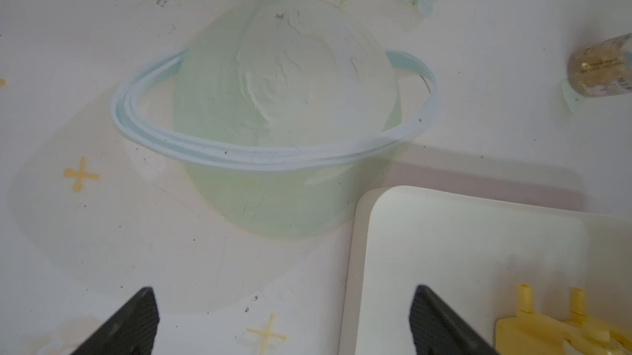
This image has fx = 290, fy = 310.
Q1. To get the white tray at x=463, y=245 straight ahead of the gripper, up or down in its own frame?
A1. Shift down.

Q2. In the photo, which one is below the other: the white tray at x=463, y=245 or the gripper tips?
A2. The gripper tips appear below the white tray at x=463, y=245 in the photo.

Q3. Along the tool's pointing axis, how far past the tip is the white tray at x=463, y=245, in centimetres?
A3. The white tray at x=463, y=245: 13.5 cm.

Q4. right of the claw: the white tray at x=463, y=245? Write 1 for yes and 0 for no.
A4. 1

